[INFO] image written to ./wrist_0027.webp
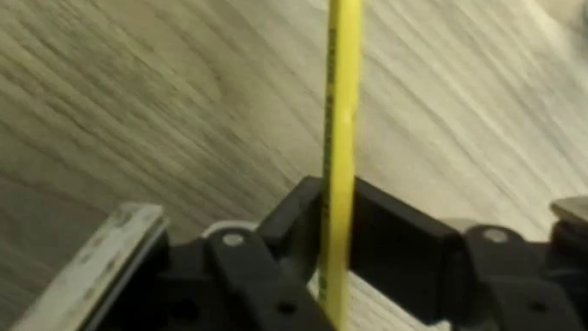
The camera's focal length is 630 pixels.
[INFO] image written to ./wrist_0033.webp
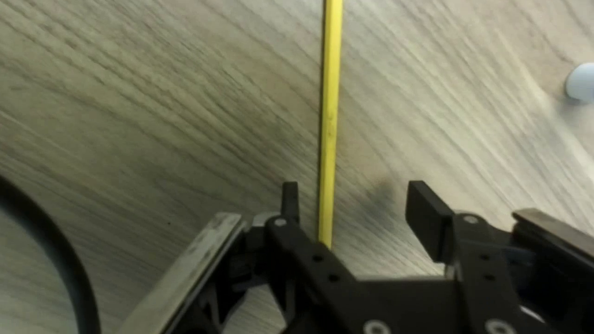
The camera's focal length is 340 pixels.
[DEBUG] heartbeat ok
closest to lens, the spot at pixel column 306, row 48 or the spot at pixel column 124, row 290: spot at pixel column 306, row 48
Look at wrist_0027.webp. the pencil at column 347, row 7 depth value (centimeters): 14.0
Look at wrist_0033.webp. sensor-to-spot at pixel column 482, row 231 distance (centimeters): 11.7
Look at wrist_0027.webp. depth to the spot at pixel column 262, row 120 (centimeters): 20.5
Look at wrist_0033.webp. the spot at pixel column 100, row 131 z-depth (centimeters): 15.4
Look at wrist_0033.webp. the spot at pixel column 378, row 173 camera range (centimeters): 18.1
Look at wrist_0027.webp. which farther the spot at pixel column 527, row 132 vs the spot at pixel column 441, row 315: spot at pixel column 527, row 132
